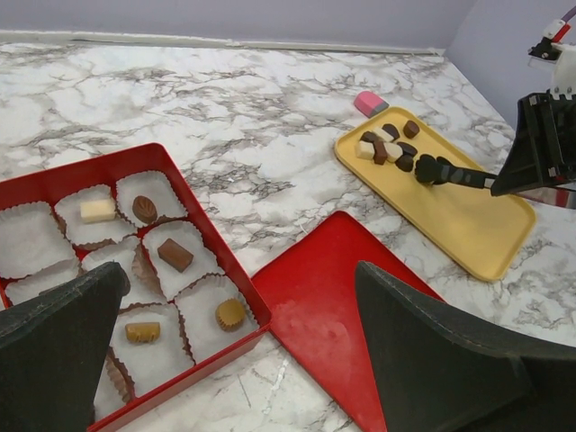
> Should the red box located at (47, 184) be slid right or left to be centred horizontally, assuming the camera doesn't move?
right
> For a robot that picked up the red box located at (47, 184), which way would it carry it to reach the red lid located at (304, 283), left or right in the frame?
right
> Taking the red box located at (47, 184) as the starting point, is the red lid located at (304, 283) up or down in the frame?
down
